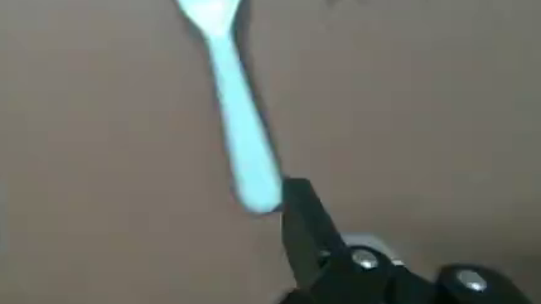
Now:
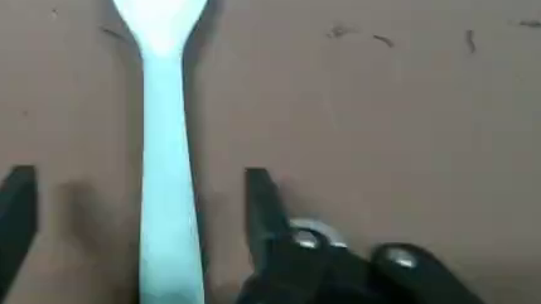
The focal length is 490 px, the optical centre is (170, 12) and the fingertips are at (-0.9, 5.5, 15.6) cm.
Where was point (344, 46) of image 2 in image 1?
[337, 9]
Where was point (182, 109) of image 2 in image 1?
[238, 72]
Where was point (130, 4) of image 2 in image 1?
[193, 10]
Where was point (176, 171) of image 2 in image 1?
[247, 112]
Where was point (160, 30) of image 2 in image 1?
[214, 23]
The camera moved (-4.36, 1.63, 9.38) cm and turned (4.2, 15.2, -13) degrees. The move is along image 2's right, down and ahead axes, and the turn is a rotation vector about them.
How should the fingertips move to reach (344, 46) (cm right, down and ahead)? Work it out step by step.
Same point in image 1: (337, 9)
Lens distortion: small
Corrected for the turn = (337, 9) rotated by (-4.2, -15.2, 13) degrees = (195, 66)
Parallax in x = 195 − 344 = -149 px
Pixels from centre = 195 − 170 = 25 px
Depth = (focal length × move right − pixels from centre × move ahead) ÷ parallax = (490 × (-4.36) − 25 × 9.38) ÷ (-149) = (-2136.4 − 234.5) ÷ (-149) = -2370.9 ÷ (-149) = 15.9 cm
Right of the camera = (x − centre x) × depth ÷ focal length = (344 − 170) × 15.9 ÷ 490 = 5.6 cm
Down from the camera = (y − centre y) × depth ÷ focal length = (46 − 12) × 15.9 ÷ 490 = 1.1 cm
From the fingertips = (right, down, depth) − fingertips = (5.6, 1.1, 15.9) − (-0.9, 5.5, 15.6) = (6.5, -4.4, 0.3) cm
Between the fingers? no
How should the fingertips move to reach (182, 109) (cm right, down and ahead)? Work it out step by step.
Same point in image 1: (238, 72)
Lens distortion: small
Corrected for the turn = (238, 72) rotated by (-4.2, -15.2, 13) degrees = (89, 108)
Parallax in x = 89 − 182 = -93 px
Pixels from centre = 89 − 170 = -81 px
Depth = (focal length × move right − pixels from centre × move ahead) ÷ parallax = (490 × (-4.36) − (-81) × 9.38) ÷ (-93) = (-2136.4 − (-759.78)) ÷ (-93) = -1376.62 ÷ (-93) = 14.8 cm
Right of the camera = (x − centre x) × depth ÷ focal length = (182 − 170) × 14.8 ÷ 490 = 0.4 cm
Down from the camera = (y − centre y) × depth ÷ focal length = (109 − 12) × 14.8 ÷ 490 = 2.9 cm
From the fingertips = (right, down, depth) − fingertips = (0.4, 2.9, 14.8) − (-0.9, 5.5, 15.6) = (1.3, -2.6, -0.8) cm
Between the fingers? no
